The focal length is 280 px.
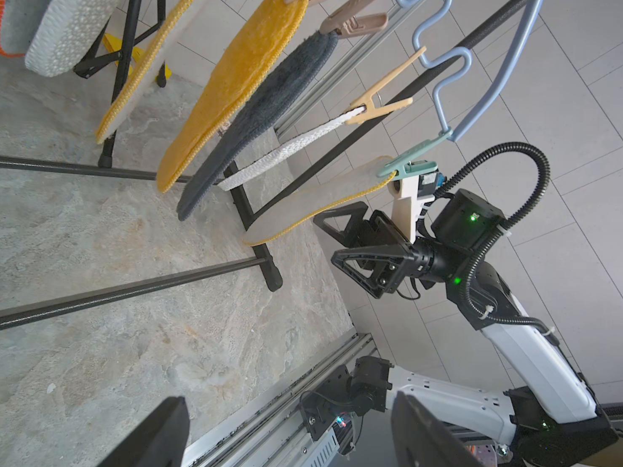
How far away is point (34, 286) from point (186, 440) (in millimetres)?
353

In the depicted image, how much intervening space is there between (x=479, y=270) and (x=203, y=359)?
424 mm

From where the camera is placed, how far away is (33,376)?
0.271 m

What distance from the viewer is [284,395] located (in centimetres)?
53.4

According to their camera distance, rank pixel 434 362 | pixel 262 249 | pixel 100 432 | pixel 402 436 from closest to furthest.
1. pixel 402 436
2. pixel 100 432
3. pixel 262 249
4. pixel 434 362

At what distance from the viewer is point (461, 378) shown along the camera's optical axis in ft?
2.548

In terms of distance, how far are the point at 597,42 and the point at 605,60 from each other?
0.041 metres

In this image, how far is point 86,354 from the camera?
31.5cm

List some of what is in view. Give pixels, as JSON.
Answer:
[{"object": "fuzzy mustard insole", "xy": [319, 199]}]

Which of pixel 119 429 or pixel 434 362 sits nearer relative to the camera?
pixel 119 429

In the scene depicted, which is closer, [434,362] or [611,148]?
[611,148]

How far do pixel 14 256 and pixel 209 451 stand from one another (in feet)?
1.129

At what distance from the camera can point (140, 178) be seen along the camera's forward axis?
0.468 meters

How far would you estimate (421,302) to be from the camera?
2.717 ft

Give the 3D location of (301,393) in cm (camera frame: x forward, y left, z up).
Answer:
(56.1, 2.2, -30.6)

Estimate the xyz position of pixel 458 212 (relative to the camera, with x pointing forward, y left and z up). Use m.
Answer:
(0.374, -0.186, 0.023)

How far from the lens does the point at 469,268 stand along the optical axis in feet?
1.239

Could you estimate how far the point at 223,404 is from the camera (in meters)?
0.427
